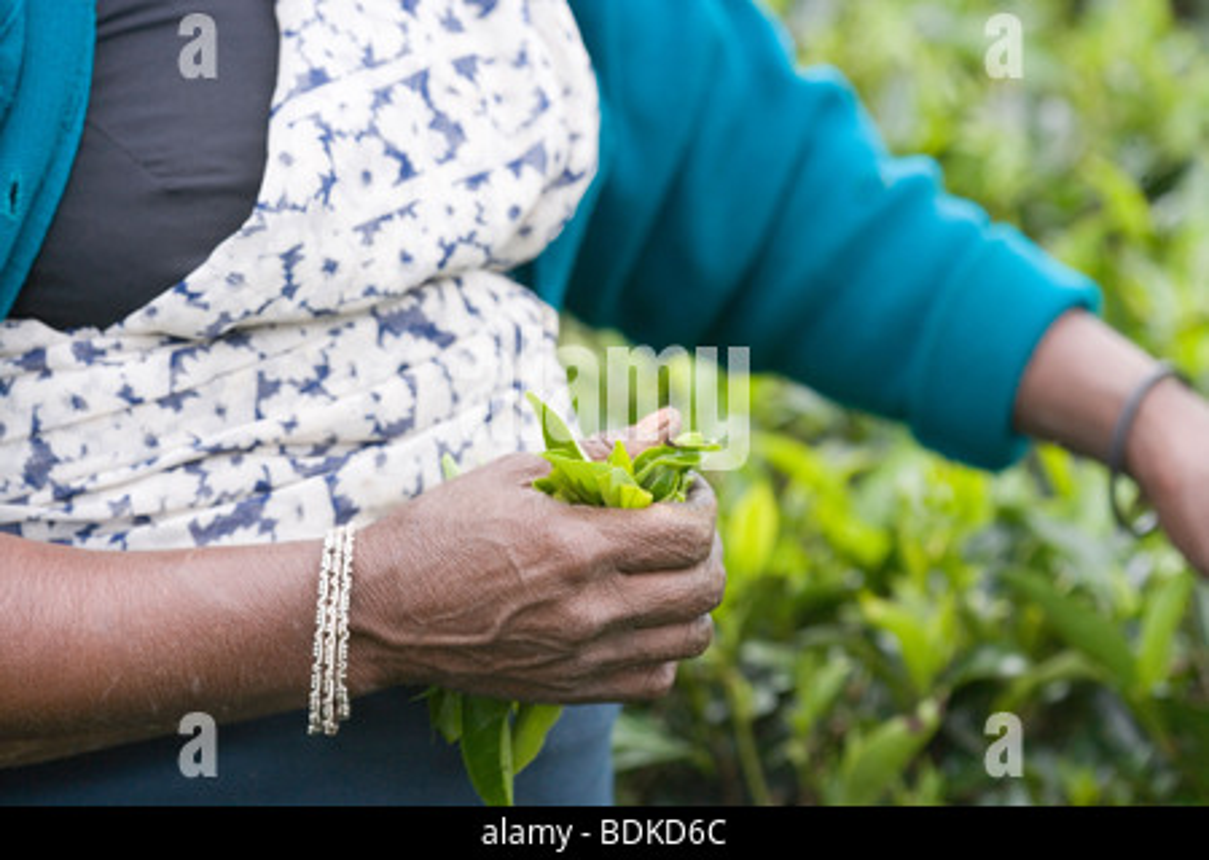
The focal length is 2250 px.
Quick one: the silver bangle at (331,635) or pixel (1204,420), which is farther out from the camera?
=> pixel (1204,420)
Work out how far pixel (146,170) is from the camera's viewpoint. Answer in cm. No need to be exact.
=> 70
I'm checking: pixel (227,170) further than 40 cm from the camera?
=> Yes
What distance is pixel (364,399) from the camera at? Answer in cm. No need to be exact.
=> 73
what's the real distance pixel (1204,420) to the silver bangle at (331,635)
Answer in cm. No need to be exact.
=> 37
